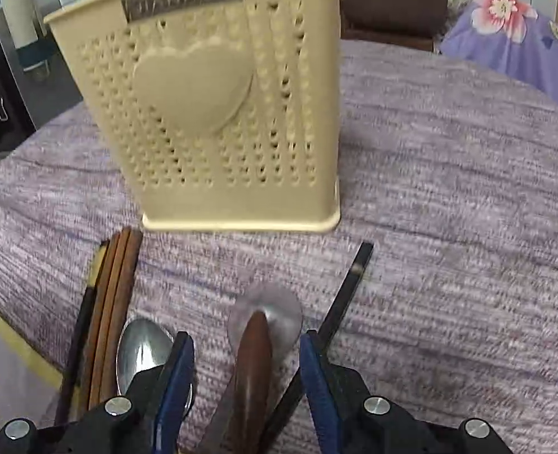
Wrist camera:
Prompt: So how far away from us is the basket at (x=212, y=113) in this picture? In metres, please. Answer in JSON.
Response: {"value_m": 0.159}

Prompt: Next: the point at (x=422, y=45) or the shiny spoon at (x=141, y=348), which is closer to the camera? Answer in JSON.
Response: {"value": "shiny spoon at (x=141, y=348)"}

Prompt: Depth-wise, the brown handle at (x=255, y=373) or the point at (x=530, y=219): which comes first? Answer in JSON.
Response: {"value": "brown handle at (x=255, y=373)"}

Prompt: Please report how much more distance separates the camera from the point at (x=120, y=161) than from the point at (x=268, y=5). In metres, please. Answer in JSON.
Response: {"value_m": 0.069}

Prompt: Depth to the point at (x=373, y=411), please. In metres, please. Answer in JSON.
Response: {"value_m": 0.071}

